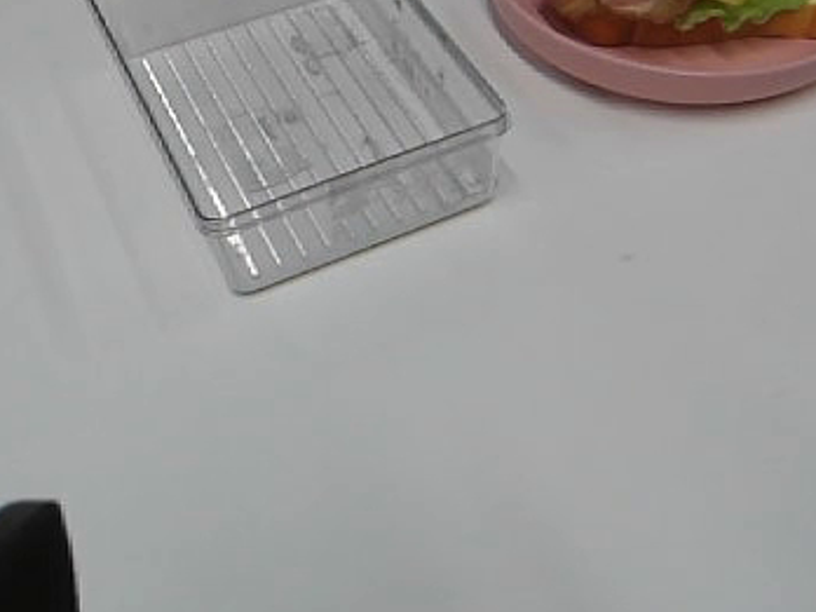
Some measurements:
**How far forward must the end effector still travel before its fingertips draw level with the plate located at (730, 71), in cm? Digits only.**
41.2

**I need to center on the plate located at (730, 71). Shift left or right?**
right

